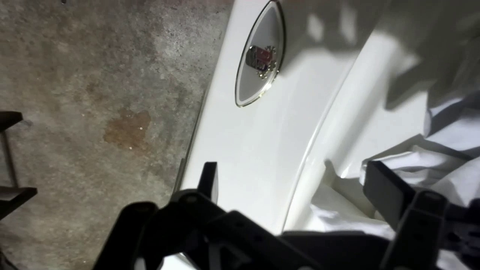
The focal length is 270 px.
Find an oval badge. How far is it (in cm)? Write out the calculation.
Pixel: (262, 55)
Edges: (243, 49), (281, 60)
Apparent size = √((281 − 243)² + (60 − 49)²) = 40 px
Physical size ≈ 3.5 cm
Distance from the camera = focal length × physical size / apparent size = 270 × 3.5 / 40 = 23.6 cm
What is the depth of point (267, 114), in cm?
24.7
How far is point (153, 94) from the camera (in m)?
1.159
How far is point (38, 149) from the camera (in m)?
1.272
